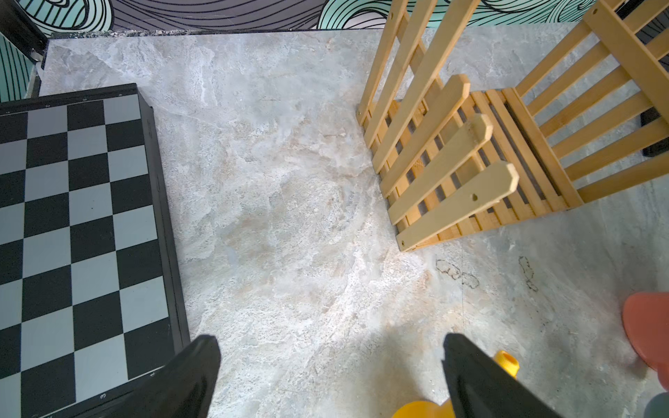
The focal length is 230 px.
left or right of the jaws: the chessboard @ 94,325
left
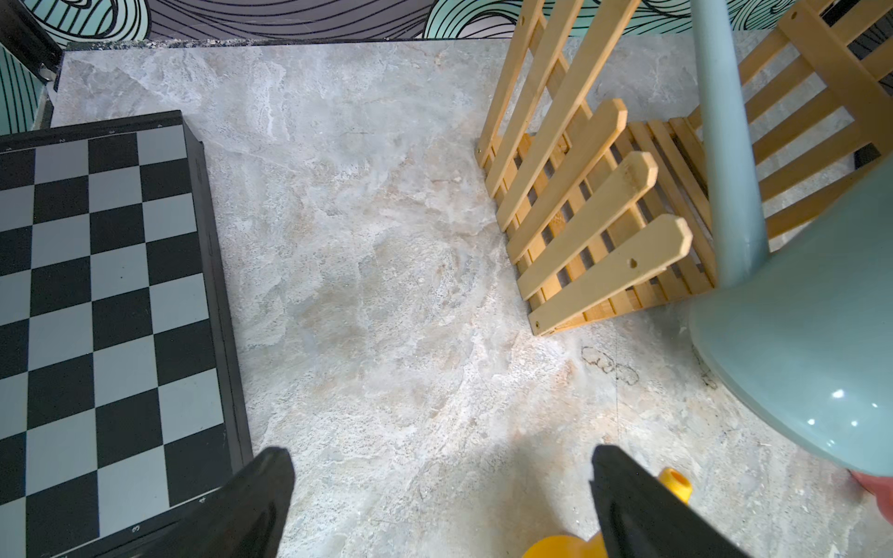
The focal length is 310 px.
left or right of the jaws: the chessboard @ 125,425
left
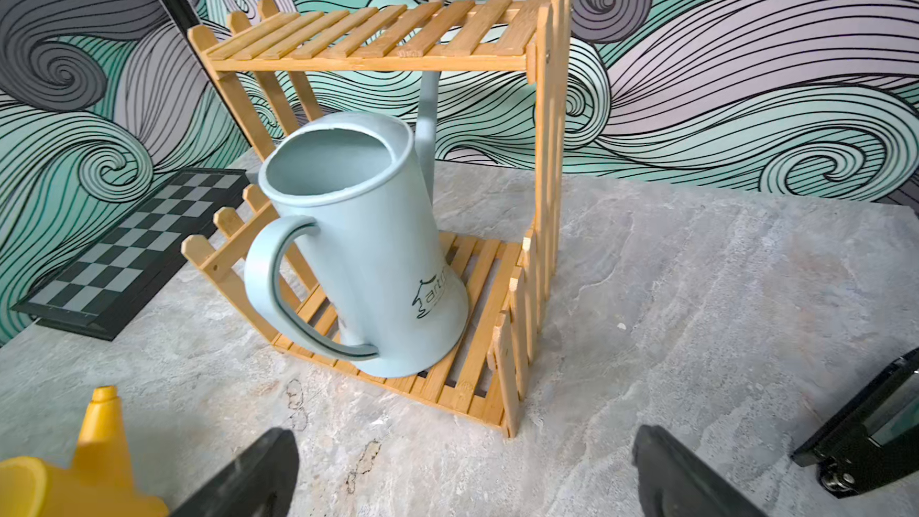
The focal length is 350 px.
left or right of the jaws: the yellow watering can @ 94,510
left
